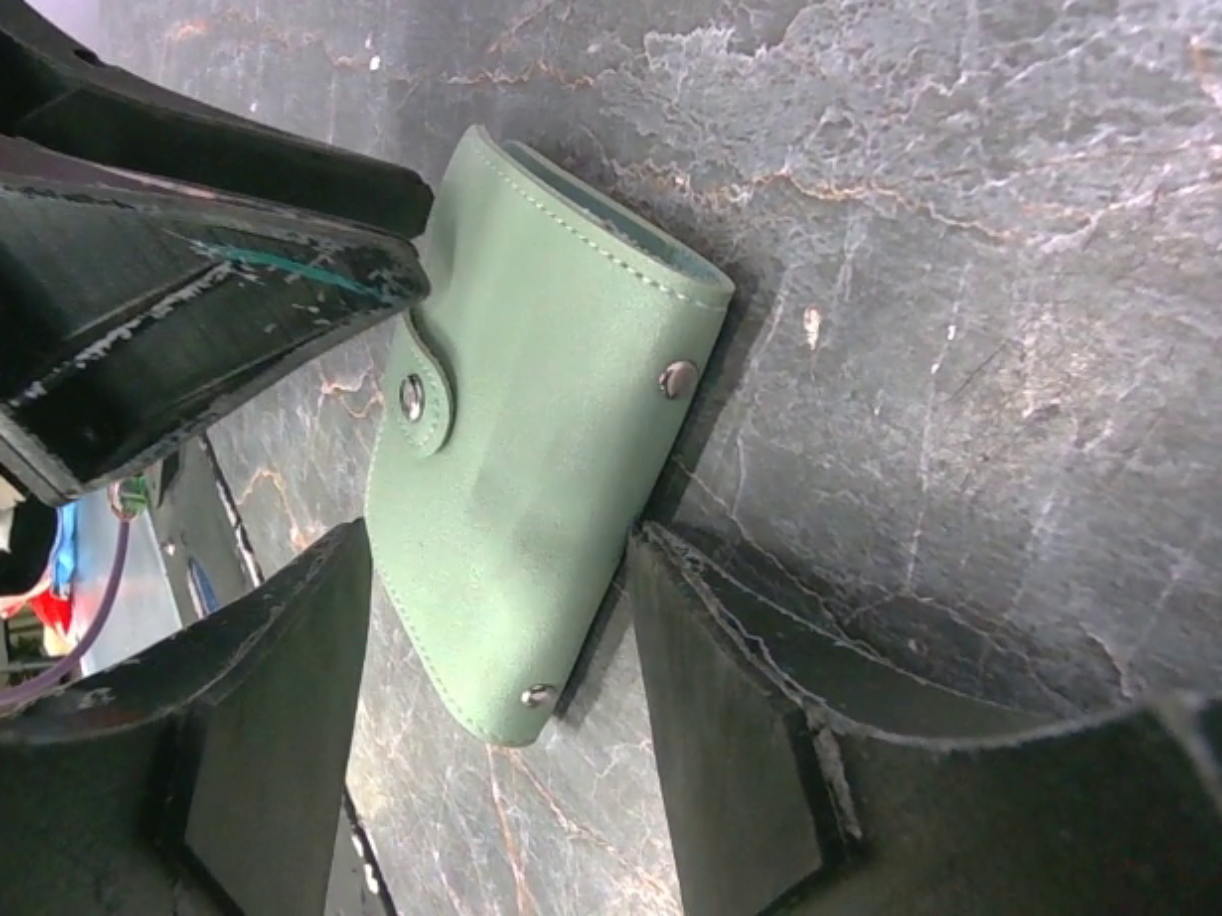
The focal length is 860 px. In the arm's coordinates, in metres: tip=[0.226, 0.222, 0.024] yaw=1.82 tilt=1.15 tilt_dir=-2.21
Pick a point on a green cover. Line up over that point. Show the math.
Green cover: at (575, 301)
Spot straight below the gripper: (534, 533)
Error right in the picture ≈ 0.011 m
Error up in the picture ≈ 0.040 m
Picture right, in the arm's axes = (cos(yaw), sin(yaw)) = (cos(1.82), sin(1.82)) = (-0.247, 0.969)
Picture up, in the arm's axes = (-sin(yaw), cos(yaw)) = (-0.969, -0.247)
Move = error right × picture right + error up × picture up = 0.011 × (-0.247, 0.969) + 0.040 × (-0.969, -0.247) = (-0.041, 0.001) m
New position = tip + move = (0.226, 0.222) + (-0.041, 0.001) = (0.185, 0.223) m
Distance to move = √((-0.041)² + 0.001²) = 0.041 m
Lined up already (within 0.02 m)? 0.041 ≥ 0.02, so no
